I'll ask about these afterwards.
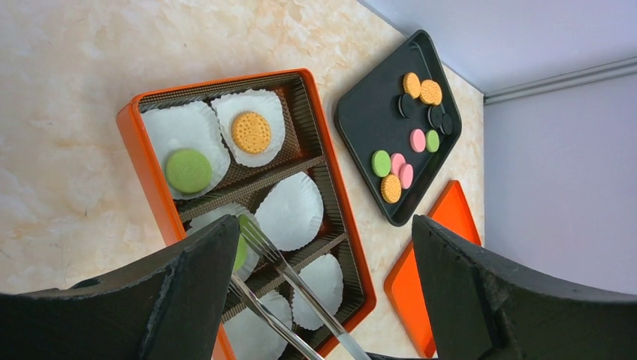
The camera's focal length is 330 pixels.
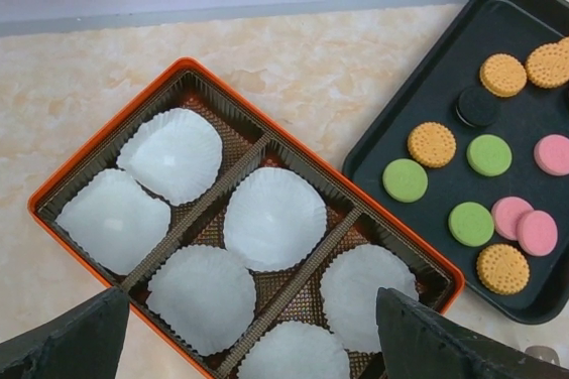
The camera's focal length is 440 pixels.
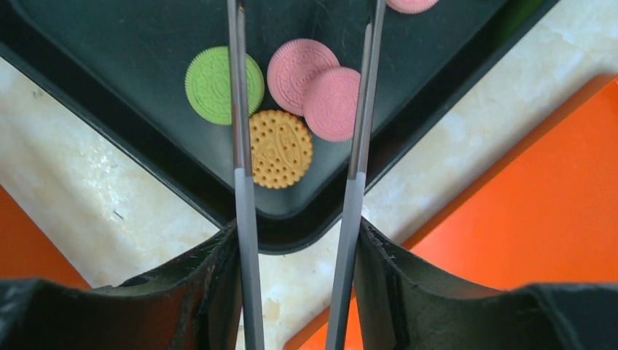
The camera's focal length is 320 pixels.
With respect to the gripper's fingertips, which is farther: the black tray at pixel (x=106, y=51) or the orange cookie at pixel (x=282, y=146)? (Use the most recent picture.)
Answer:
The black tray.
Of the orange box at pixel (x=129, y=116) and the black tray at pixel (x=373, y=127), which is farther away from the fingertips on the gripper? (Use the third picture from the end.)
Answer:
The black tray.
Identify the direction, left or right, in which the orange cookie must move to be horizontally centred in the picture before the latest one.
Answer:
Left.
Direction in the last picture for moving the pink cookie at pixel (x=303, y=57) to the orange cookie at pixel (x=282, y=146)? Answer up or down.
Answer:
Down.
